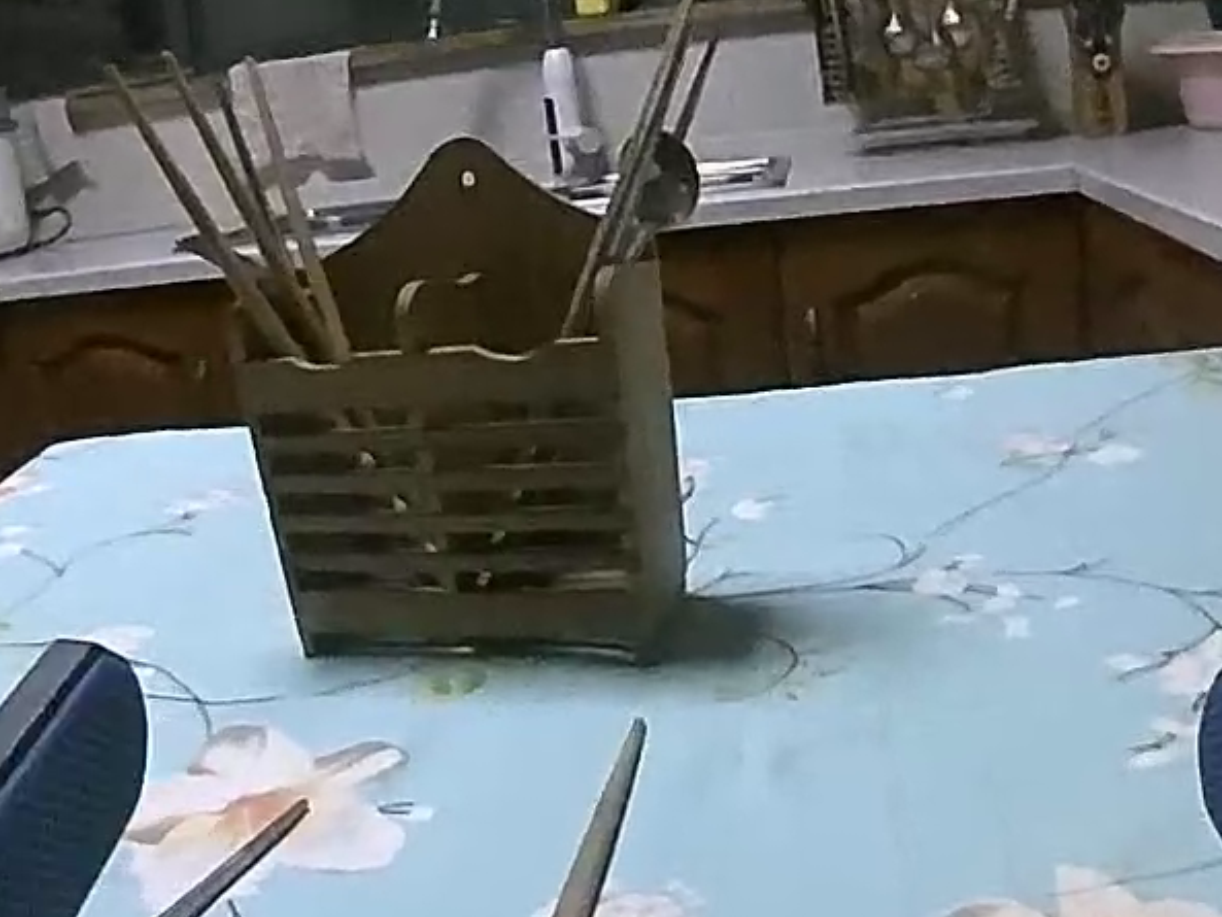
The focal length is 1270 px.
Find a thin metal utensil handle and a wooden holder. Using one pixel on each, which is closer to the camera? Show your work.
Thin metal utensil handle: pixel (184, 911), depth ≈ 29.4 cm
Wooden holder: pixel (470, 485), depth ≈ 43.7 cm
Depths: 29.4 < 43.7
Answer: thin metal utensil handle
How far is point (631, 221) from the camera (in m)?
0.44
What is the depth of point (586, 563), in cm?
43.6
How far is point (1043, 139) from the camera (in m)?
1.81
